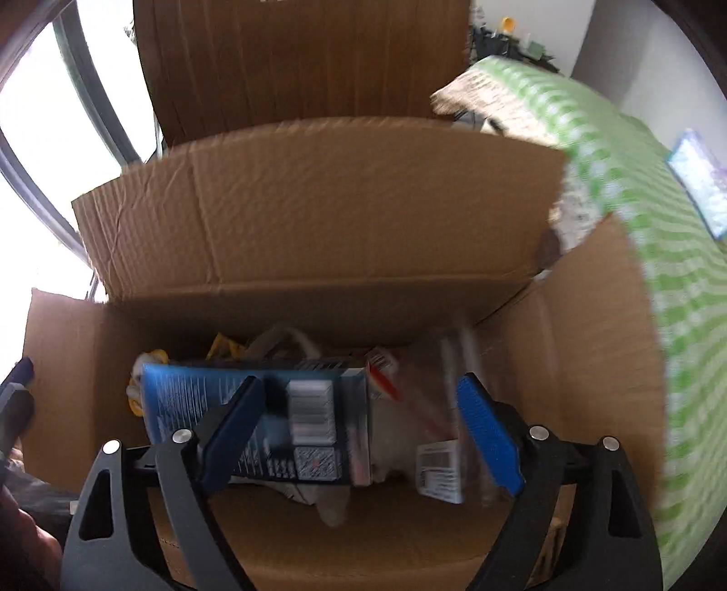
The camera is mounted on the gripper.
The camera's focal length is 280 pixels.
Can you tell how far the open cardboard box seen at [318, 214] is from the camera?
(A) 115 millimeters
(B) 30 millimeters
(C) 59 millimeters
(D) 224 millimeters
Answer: (A) 115 millimeters
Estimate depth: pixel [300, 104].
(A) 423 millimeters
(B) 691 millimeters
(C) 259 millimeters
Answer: (C) 259 millimeters
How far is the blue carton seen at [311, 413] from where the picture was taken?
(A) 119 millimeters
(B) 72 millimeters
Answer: (A) 119 millimeters
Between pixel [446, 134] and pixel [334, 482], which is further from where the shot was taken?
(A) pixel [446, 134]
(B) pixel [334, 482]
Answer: (B) pixel [334, 482]
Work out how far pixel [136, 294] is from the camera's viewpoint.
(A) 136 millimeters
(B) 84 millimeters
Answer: (A) 136 millimeters
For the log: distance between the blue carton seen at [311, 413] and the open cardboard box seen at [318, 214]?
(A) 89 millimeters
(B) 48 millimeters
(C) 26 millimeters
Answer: (A) 89 millimeters
